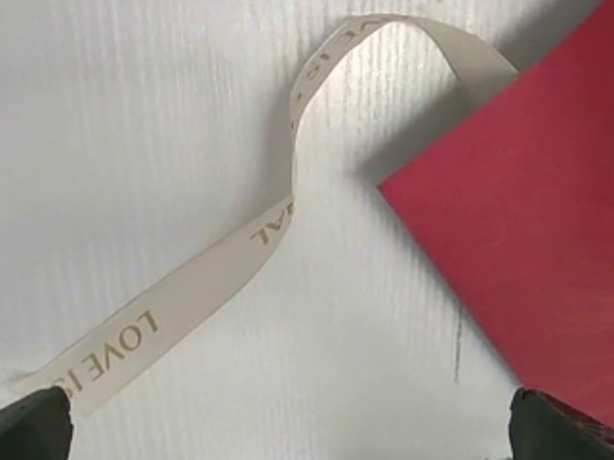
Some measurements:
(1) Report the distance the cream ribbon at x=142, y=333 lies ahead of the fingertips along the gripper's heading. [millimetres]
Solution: 97 mm
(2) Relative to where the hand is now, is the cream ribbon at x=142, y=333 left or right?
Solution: Left
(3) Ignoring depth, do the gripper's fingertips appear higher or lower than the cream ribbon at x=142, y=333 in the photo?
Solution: Lower
